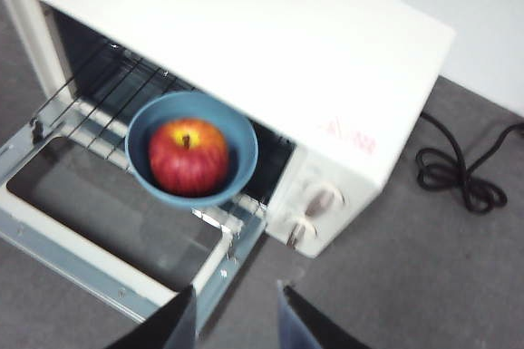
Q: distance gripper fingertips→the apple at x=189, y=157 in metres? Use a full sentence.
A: Measured at the fingertips, my distance to the apple at x=189, y=157 is 0.234 meters.
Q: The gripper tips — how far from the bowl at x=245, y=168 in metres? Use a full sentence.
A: Measured at the fingertips, my distance to the bowl at x=245, y=168 is 0.250 meters.
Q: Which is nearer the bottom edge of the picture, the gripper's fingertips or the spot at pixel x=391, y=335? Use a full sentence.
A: The spot at pixel x=391, y=335 is nearer the bottom of the picture than the gripper's fingertips.
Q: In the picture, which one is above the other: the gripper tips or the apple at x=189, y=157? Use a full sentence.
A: In the picture, the apple at x=189, y=157 is above the gripper tips.
